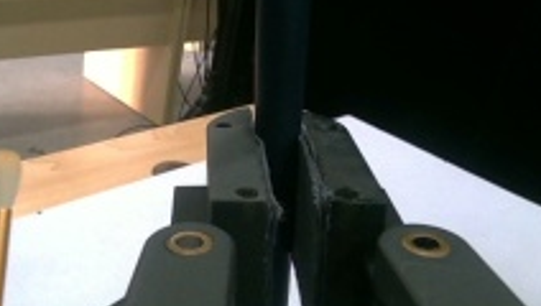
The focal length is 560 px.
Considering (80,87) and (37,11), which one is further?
(80,87)

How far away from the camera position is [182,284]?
0.211 ft

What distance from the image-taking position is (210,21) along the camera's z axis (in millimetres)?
1929

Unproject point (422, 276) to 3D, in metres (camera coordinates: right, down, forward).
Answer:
(0.018, 0.015, 0.069)

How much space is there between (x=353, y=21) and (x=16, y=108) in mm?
1336

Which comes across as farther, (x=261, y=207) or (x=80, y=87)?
(x=80, y=87)

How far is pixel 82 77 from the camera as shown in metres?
2.372

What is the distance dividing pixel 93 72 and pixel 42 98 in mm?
302

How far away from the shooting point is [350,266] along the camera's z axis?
0.273ft

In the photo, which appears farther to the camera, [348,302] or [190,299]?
[348,302]

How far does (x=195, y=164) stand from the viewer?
48.7 cm

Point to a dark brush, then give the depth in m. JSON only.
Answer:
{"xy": [284, 36], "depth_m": 0.095}

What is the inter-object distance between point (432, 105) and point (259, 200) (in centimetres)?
118.1

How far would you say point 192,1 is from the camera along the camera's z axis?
187.6cm

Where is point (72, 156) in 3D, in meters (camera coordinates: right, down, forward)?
(-0.181, 0.003, 0.491)

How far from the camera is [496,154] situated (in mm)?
1123

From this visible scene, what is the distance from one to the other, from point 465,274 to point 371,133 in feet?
1.865

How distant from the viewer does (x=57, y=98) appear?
2.139 meters
